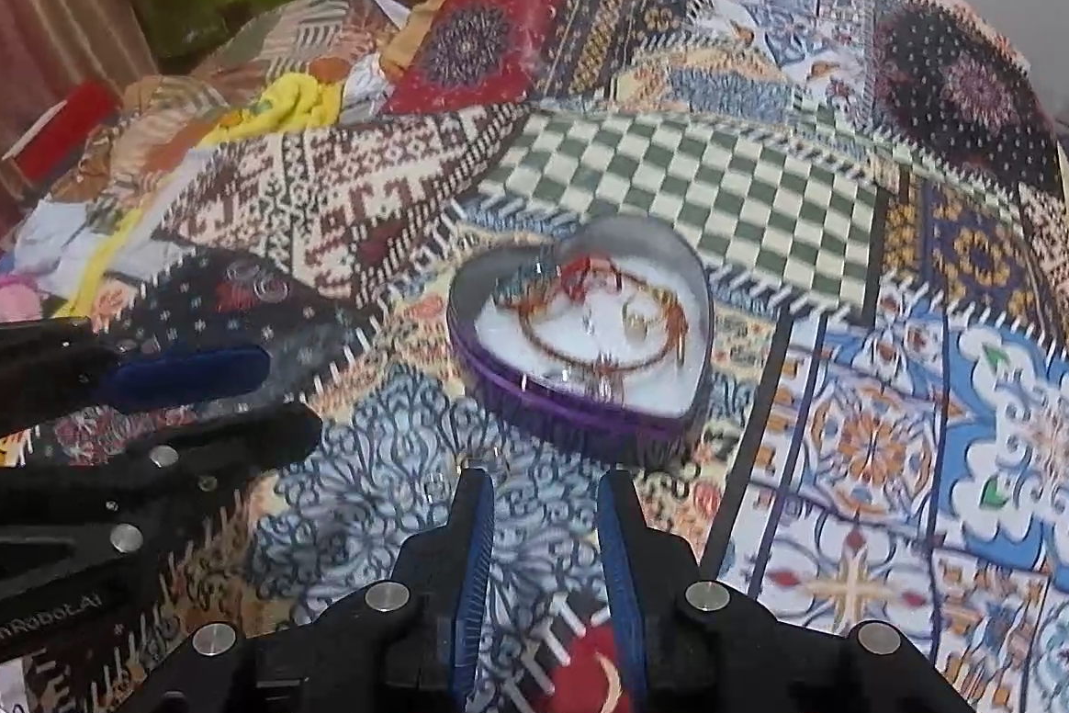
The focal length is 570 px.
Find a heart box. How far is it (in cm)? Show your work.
Pixel: (608, 374)
Edges: (452, 341), (711, 341)
Span in the image = 711 - 452 = 259 px
Physical span ≈ 9.1 cm
Distance from the camera = focal length × physical span / span in the image = 570 × 9.1 / 259 = 20.0 cm
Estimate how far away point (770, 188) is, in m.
0.28
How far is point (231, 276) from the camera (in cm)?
26.9
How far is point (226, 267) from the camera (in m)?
0.27
